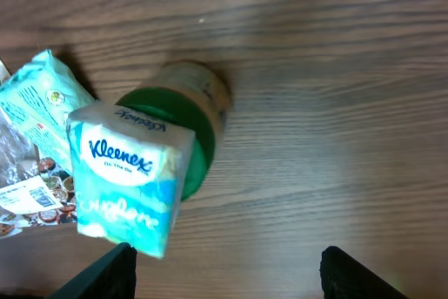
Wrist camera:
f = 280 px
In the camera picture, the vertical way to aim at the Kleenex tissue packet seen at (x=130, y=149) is up.
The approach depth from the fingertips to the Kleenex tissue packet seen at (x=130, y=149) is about four centimetres.
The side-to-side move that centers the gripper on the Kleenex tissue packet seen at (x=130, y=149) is four centimetres to the left.
